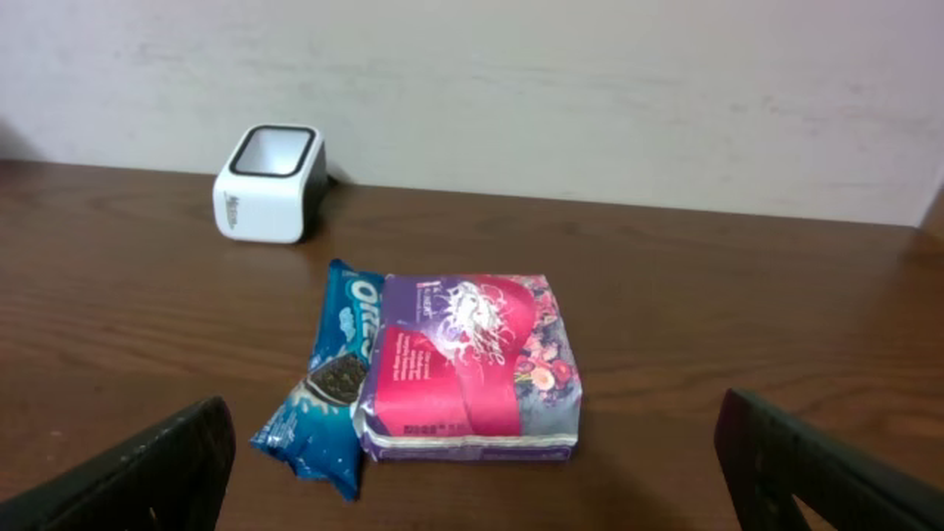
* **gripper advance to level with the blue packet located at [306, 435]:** 116 mm
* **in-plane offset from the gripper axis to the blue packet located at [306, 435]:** left: 85 mm, down: 113 mm
